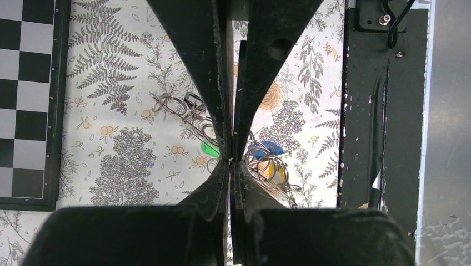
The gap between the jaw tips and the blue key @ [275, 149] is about 19.3 centimeters.
